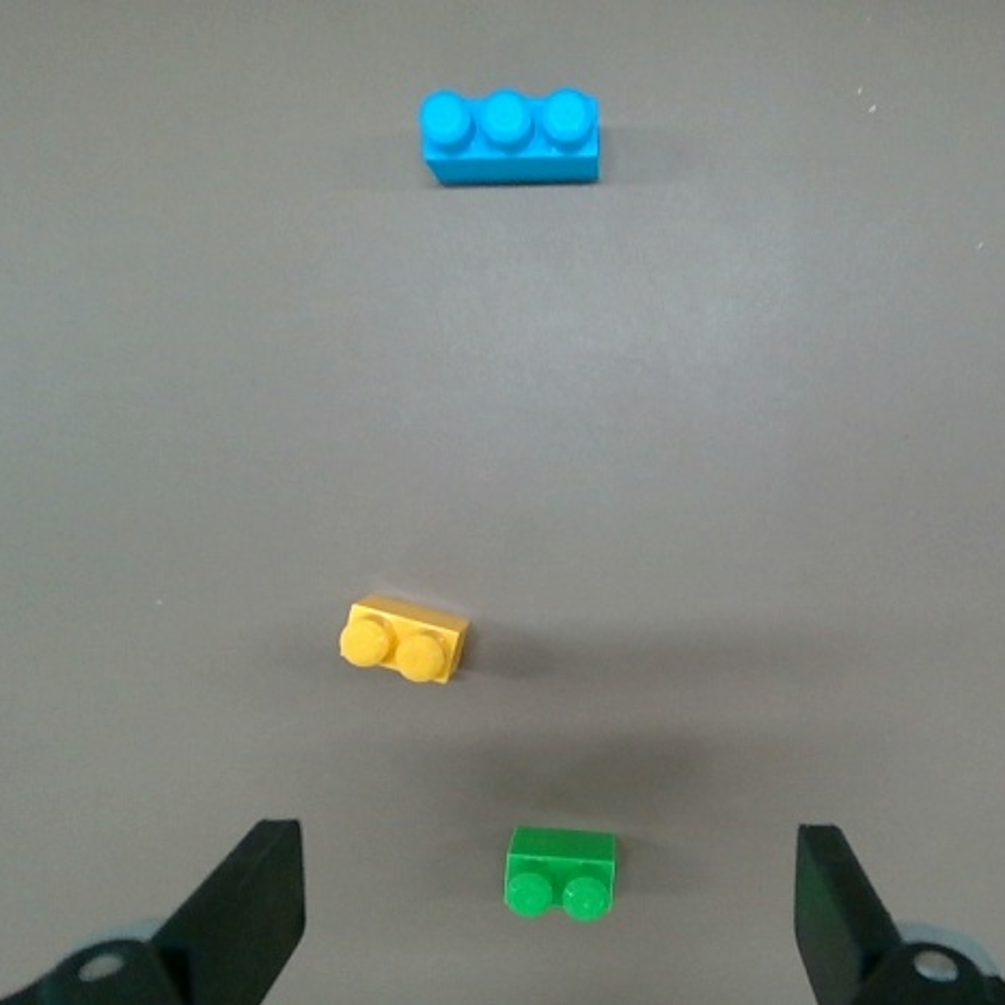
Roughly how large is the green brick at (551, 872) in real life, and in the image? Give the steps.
Physical size ≈ 6.1 cm
Opposite edges: (508, 869), (613, 878)
Size in the image = √((613 - 508)² + (878 - 869)²) = 105 px
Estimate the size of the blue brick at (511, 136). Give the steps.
Physical size ≈ 9.2 cm
Opposite edges: (423, 136), (598, 136)
Size in the image = 598 - 423 = 175 px
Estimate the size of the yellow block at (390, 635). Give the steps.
Physical size ≈ 6.4 cm
Opposite edges: (346, 624), (460, 654)
Size in the image = √((460 - 346)² + (654 - 624)²) = 118 px
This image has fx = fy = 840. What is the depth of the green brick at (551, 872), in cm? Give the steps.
Depth = focal length · physical size / size in the image = 840 · 6.1 / 105 = 48.8 cm
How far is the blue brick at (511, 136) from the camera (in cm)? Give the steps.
Depth = focal length · physical size / size in the image = 840 · 9.2 / 175 = 44.2 cm
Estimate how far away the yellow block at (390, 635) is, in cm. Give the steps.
Depth = focal length · physical size / size in the image = 840 · 6.4 / 118 = 45.6 cm
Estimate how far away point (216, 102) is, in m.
0.481
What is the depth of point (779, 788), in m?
0.515
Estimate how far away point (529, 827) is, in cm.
51.7
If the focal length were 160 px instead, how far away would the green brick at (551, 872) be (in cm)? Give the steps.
Depth = focal length · physical size / size in the image = 160 · 6.1 / 105 = 9.3 cm
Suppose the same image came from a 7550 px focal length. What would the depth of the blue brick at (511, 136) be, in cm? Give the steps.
Depth = focal length · physical size / size in the image = 7550 · 9.2 / 175 = 396.9 cm
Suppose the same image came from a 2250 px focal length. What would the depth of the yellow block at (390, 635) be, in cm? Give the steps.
Depth = focal length · physical size / size in the image = 2250 · 6.4 / 118 = 122.0 cm
